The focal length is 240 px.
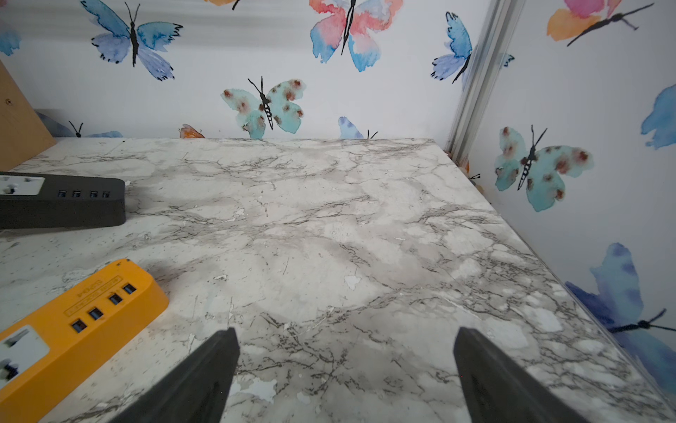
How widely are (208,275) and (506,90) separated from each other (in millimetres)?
491

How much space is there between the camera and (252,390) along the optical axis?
16.4 cm

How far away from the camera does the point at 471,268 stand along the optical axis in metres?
0.252

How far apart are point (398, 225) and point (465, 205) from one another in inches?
4.44

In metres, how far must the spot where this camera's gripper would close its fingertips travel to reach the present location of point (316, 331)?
0.111

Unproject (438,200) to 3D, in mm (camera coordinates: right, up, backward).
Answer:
(142, 13, -339)

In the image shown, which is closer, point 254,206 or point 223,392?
point 223,392

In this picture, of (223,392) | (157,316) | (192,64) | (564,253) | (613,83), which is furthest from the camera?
(192,64)

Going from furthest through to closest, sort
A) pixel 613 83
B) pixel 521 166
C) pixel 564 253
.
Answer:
1. pixel 521 166
2. pixel 564 253
3. pixel 613 83

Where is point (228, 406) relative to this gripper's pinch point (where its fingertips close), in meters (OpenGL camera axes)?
(-0.074, -0.071, -0.061)

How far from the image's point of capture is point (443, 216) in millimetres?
313

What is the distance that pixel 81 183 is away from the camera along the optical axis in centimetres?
25.6

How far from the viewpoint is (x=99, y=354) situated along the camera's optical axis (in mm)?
167

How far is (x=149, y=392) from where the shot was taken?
0.064 m

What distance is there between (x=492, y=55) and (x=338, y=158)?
0.973 feet

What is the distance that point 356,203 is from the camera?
1.068 ft

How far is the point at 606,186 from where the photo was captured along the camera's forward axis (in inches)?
10.08

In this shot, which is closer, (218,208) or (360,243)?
(360,243)

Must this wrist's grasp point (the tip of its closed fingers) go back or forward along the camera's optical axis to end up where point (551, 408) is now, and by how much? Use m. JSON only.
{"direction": "back", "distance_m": 0.036}

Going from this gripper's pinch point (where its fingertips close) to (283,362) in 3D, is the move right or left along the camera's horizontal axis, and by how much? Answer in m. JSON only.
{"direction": "left", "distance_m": 0.042}

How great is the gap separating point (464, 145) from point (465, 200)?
0.187 metres

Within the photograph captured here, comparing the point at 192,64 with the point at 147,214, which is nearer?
the point at 147,214

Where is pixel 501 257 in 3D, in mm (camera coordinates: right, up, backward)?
(181, -50, -265)

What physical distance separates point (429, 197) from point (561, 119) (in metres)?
0.181

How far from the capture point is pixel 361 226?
292mm

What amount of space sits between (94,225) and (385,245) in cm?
32.2

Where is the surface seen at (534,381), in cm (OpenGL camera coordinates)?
(5.6, -4.6, -6.8)
